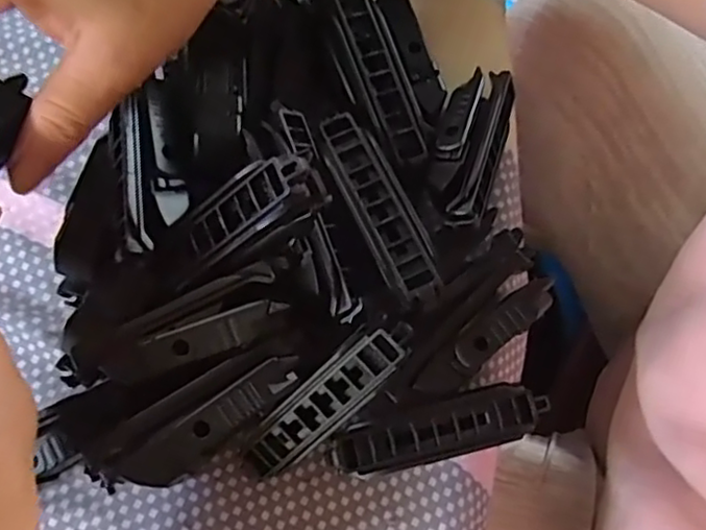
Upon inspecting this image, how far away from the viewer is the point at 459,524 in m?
0.25

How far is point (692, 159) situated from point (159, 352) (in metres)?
0.32

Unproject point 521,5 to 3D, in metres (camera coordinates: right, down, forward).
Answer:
(0.100, -0.153, 0.388)

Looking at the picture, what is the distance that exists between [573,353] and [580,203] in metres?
0.32

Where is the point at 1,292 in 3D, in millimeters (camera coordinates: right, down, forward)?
(-139, 11, 269)

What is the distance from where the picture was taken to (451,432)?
23.9 centimetres

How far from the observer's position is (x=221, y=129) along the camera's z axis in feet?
0.79

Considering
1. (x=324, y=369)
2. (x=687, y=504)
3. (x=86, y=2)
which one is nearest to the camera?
(x=86, y=2)

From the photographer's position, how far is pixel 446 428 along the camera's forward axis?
0.24m

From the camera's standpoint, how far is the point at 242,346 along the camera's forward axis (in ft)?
0.72

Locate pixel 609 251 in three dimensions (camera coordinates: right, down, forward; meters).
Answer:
(0.169, -0.009, 0.430)

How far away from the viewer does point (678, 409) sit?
0.959 feet

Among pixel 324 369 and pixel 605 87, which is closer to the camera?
pixel 324 369

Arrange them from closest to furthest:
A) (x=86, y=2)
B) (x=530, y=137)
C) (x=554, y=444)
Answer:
(x=86, y=2), (x=530, y=137), (x=554, y=444)

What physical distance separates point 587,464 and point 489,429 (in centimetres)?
22.2

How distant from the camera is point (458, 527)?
0.25 meters

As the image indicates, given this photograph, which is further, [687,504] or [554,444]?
[554,444]

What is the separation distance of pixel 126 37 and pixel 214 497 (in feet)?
0.54

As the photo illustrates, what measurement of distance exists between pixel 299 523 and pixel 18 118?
0.17 meters

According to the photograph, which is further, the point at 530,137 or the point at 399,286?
the point at 530,137

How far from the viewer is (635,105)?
37.0 cm

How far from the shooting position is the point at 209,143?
241 millimetres
